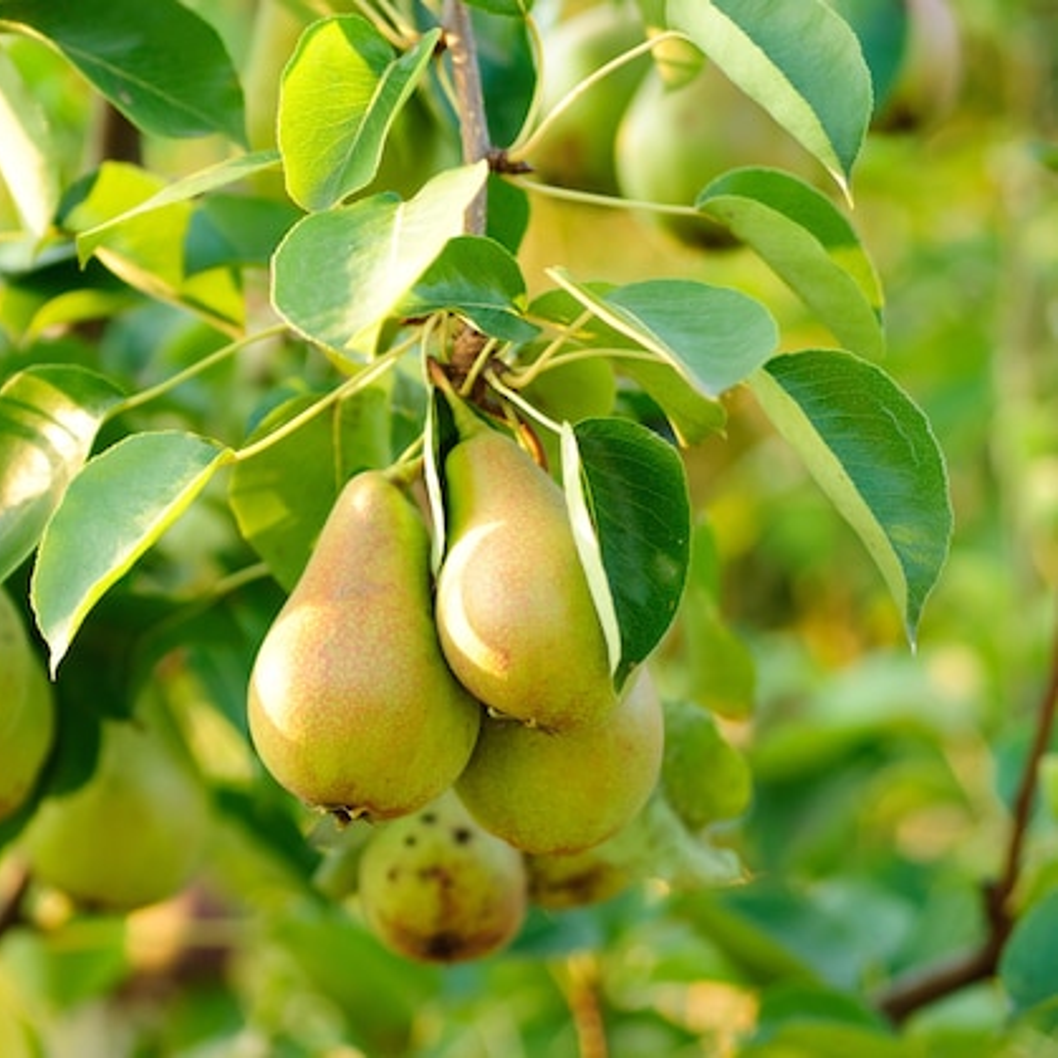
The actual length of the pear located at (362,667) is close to 4 inches.
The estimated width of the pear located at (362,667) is 2 inches.
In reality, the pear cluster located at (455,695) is 4 inches wide.
